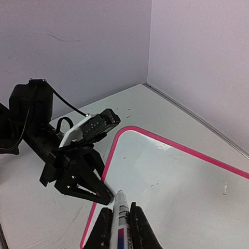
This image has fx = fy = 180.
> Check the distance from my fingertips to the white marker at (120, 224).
2.1 cm
